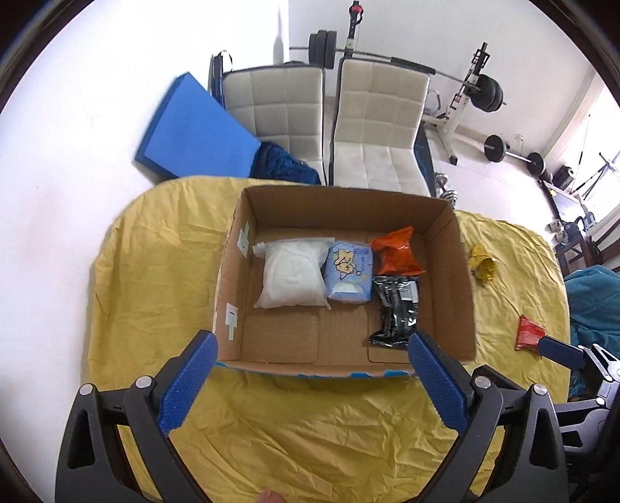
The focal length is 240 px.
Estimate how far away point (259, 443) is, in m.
0.272
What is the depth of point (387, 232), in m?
0.418
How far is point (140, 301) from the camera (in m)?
0.346
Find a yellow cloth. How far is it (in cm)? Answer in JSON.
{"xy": [356, 440], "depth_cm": 28.8}
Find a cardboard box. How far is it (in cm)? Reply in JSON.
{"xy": [300, 339], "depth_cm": 34.8}
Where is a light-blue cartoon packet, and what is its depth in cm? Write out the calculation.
Location: (349, 260)
Edge pixels: (346, 302), (350, 242)
Size in the image = √((350 − 346)² + (302 − 242)²) = 60 px
True size ≈ 9.6 cm
Distance from the camera = focal length × true size ÷ size in the image = 240 × 9.6 ÷ 60 = 38.4 cm
